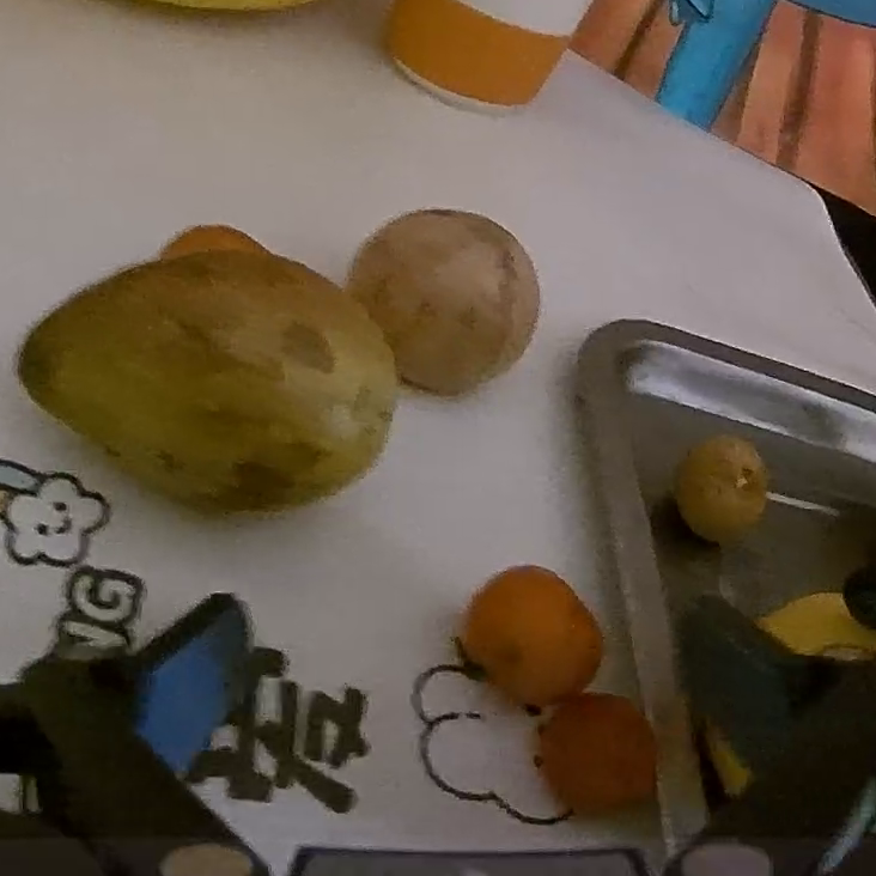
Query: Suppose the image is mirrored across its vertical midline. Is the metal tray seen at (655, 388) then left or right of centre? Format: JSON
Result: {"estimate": "left"}
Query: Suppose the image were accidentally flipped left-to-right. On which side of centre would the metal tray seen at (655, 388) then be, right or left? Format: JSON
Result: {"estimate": "left"}
